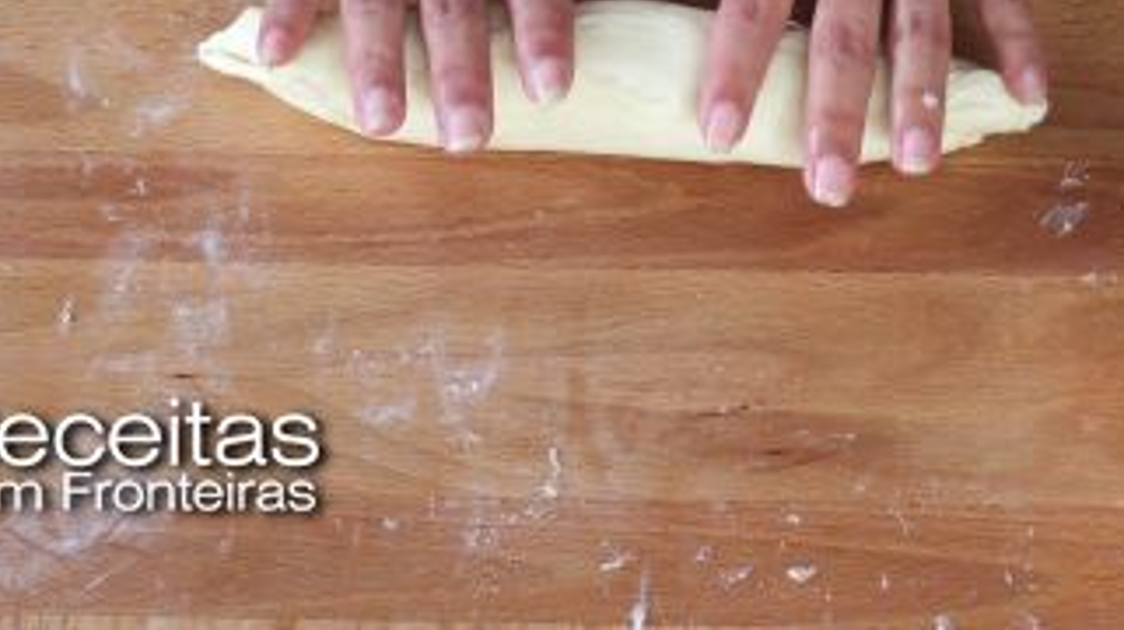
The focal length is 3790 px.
Input: Need depth of the laminated dough at (611, 89) from the camera. Report lengths in feet.
Output: 4.7
Input: Estimate the camera's range to the surface at (1006, 390). Report lengths in feet.
Output: 4.5
Input: Give the depth of the surface at (463, 127) relative to the camera. Report lengths in feet.
Output: 4.6
Input: Estimate how far the laminated dough at (611, 89) lies from the surface at (912, 92) in the physical scene. Report lengths in feet.
Output: 0.4
Input: How far does the surface at (92, 33) sit from the surface at (463, 127)? Report lengths in feet.
Output: 0.6
Input: So how far away from us is the surface at (912, 92) in this picture? Report lengths in feet.
Output: 4.6
Input: Find the distance between the surface at (92, 33) and the camera. Report lengths in feet.
Output: 4.8
